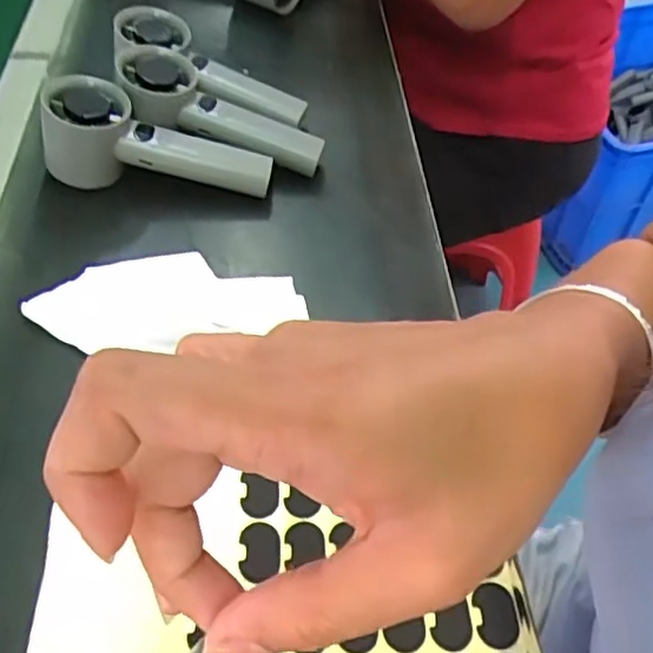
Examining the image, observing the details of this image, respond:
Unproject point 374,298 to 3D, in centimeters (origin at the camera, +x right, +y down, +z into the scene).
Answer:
(3.2, -1.9, 47.1)

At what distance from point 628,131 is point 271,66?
4.603ft

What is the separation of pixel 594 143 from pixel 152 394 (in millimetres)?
852

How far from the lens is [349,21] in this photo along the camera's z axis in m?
0.649

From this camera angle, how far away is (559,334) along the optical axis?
19.9 centimetres

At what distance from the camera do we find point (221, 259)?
457 millimetres

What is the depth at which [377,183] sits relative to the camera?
515mm

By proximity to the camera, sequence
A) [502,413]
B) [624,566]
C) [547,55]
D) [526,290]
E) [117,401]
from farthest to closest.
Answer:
[526,290] → [547,55] → [624,566] → [502,413] → [117,401]

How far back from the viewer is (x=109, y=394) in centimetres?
13.5

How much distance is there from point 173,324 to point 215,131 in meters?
0.167

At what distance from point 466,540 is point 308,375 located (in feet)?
0.161

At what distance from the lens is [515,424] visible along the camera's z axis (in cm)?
15.5

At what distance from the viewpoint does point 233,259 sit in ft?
1.520

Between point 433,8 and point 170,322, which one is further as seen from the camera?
point 433,8

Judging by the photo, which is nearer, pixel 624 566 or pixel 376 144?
pixel 624 566

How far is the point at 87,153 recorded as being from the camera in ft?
1.528

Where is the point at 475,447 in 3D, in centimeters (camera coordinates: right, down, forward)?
(3.2, 2.6, 14.8)

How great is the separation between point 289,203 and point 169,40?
0.160 meters

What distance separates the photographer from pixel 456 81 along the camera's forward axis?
74.8cm

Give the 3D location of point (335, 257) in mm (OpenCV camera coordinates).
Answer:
(6, -49, 488)

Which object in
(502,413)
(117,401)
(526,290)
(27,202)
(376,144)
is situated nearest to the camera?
(117,401)

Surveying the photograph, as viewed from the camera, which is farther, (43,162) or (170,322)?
(43,162)

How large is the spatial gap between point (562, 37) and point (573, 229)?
792 millimetres
